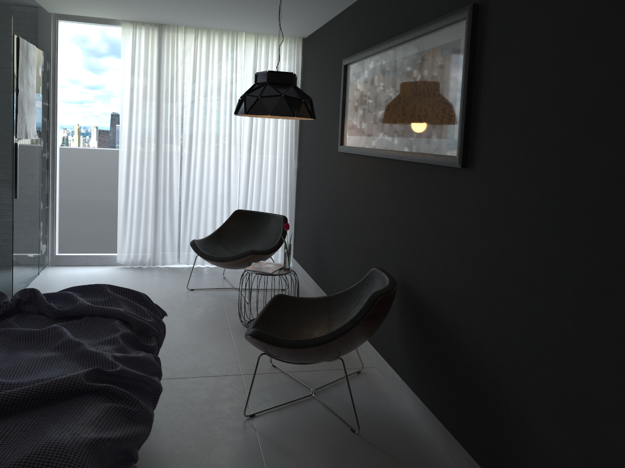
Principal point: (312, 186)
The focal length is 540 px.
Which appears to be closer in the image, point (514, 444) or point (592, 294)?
point (592, 294)

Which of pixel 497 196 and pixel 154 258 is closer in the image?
pixel 497 196

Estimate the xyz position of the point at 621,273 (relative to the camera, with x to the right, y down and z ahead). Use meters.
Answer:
(0.90, 0.26, 1.58)

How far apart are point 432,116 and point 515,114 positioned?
27.5 inches

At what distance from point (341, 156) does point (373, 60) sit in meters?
0.93

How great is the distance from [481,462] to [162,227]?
412 centimetres

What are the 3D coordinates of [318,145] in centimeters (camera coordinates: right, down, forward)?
(5, -38, 504)

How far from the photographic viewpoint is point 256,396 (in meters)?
2.97

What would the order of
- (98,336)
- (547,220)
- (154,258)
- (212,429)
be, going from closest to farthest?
1. (547,220)
2. (98,336)
3. (212,429)
4. (154,258)

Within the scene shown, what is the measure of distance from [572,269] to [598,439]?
1.69 feet

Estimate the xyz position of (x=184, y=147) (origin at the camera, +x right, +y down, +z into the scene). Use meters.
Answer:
(-1.33, -0.40, 5.60)

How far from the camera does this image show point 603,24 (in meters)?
1.67

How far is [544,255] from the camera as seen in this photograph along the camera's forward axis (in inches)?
75.1

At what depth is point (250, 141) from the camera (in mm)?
5686

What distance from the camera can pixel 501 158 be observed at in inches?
85.7

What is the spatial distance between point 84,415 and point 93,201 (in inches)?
165

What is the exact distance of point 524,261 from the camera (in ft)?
6.61

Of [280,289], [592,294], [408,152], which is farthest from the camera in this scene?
[280,289]

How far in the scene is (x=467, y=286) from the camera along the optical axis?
7.87 feet

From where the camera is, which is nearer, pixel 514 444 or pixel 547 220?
pixel 547 220

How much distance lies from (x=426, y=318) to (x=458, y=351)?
1.12 feet

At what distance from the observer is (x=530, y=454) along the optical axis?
1.95 m

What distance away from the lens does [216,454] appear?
7.92 ft
